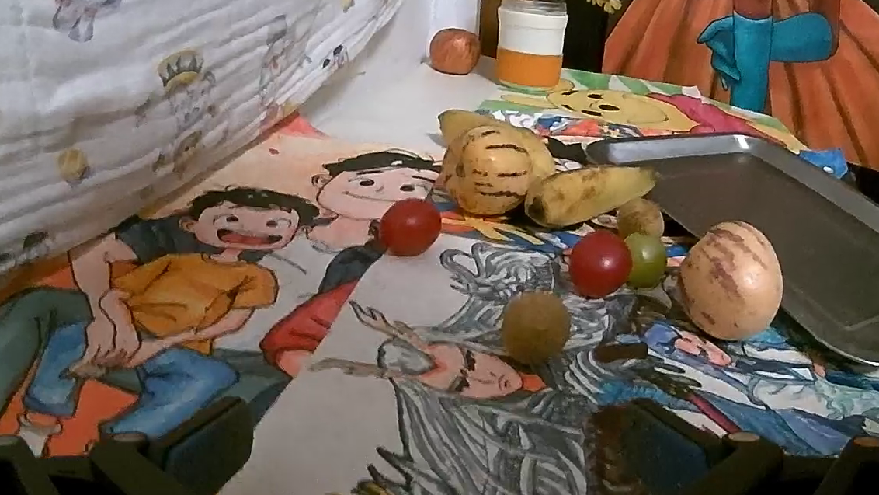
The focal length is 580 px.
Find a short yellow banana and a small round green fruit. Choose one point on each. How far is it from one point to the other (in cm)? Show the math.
Short yellow banana: at (585, 194), depth ~ 33.0 cm
Small round green fruit: at (646, 259), depth ~ 27.3 cm
Gap across the image ~ 4.2 cm
Depth gap = 33.0 - 27.3 = 5.7 cm
Straight-line distance = sqrt(gap across the image**2 + depth gap**2) = sqrt(4.2**2 + 5.7**2) = 7.1 cm
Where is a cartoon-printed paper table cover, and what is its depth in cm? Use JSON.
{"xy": [182, 314], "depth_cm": 22.8}
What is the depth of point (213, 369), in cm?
20.3
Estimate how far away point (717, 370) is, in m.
0.218
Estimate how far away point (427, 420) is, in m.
0.187
